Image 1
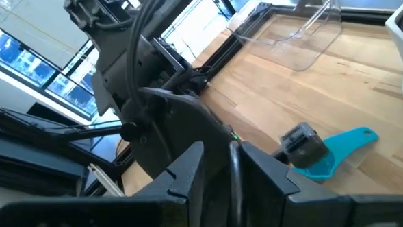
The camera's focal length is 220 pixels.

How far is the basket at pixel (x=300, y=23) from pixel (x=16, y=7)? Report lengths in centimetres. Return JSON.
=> {"result_cm": 317}
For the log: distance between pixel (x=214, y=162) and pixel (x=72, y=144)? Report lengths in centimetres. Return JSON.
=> {"result_cm": 61}
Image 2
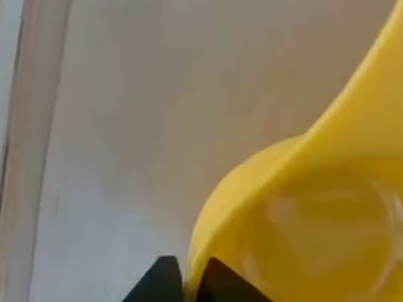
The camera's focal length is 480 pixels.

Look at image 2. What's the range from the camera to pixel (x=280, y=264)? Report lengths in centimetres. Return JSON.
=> {"result_cm": 13}
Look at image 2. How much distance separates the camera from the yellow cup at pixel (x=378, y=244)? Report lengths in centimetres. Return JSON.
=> {"result_cm": 13}
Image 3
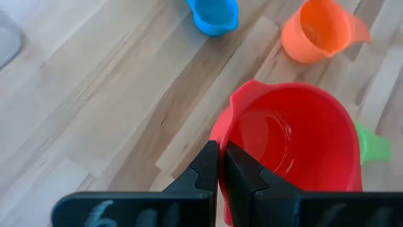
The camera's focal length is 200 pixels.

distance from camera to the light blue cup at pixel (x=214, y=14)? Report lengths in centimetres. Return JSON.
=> {"result_cm": 30}
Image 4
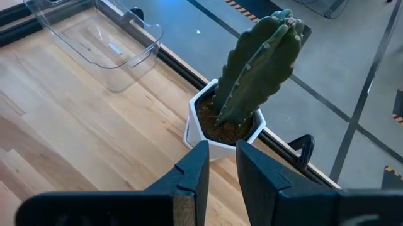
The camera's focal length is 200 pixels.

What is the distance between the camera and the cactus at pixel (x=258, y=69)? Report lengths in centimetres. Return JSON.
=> {"result_cm": 22}
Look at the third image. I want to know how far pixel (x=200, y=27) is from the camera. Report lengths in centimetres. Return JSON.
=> {"result_cm": 27}
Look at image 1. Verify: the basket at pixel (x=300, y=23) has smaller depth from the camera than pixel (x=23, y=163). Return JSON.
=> {"result": true}
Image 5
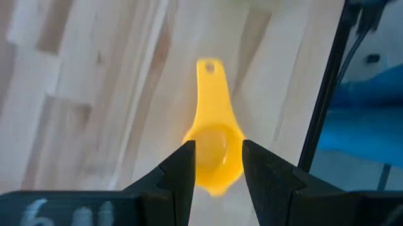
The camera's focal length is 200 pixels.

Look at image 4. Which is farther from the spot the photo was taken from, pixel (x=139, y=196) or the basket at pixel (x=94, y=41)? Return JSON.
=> {"result": "basket at pixel (x=94, y=41)"}
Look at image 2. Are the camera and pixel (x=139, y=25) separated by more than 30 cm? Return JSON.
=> {"result": false}
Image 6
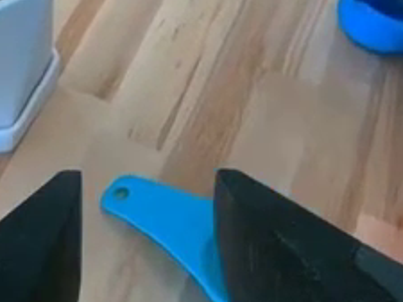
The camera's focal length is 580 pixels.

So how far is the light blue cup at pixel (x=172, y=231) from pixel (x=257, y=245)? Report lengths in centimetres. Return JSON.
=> {"result_cm": 26}
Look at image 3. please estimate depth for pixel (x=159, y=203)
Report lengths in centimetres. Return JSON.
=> {"result_cm": 4}
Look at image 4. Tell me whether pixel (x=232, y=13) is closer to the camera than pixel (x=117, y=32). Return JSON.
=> {"result": false}
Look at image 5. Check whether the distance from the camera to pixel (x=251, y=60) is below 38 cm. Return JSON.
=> {"result": true}
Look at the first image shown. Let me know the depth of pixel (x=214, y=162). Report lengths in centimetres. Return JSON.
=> {"result_cm": 15}
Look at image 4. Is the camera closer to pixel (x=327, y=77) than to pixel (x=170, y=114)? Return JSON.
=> {"result": false}
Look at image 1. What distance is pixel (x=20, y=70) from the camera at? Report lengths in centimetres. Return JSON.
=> {"result_cm": 305}
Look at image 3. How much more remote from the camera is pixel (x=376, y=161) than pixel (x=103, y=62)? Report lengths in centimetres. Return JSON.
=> {"result_cm": 7}
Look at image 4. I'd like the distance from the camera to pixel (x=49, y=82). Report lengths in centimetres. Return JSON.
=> {"result_cm": 45}
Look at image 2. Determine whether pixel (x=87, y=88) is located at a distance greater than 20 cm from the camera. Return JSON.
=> {"result": false}
